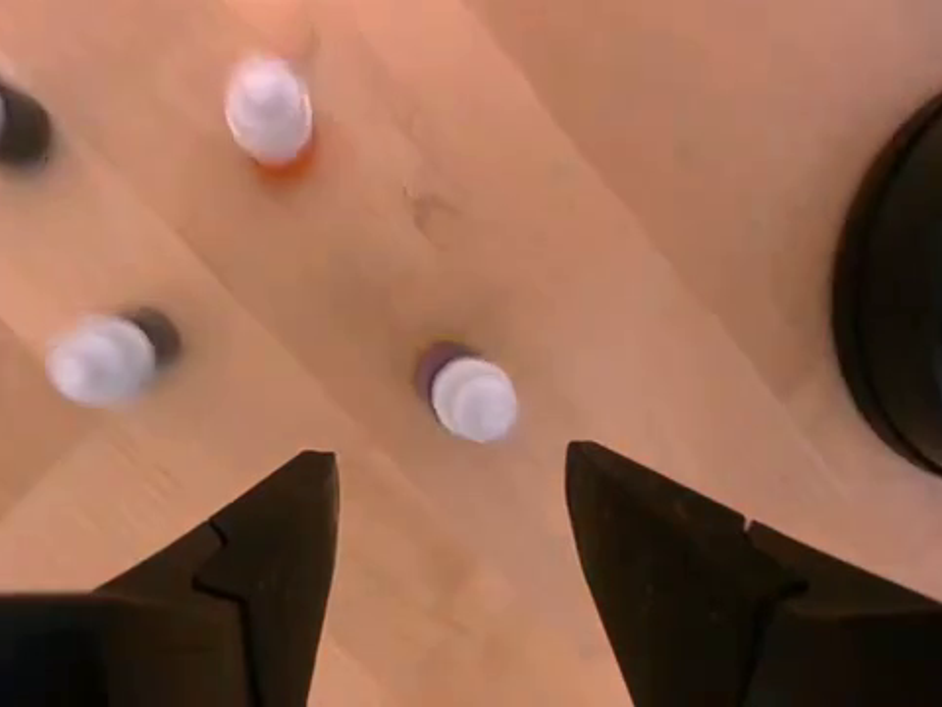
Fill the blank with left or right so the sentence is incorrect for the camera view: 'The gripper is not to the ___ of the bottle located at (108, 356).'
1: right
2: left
1

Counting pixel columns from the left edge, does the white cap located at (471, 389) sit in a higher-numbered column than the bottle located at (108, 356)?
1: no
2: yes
2

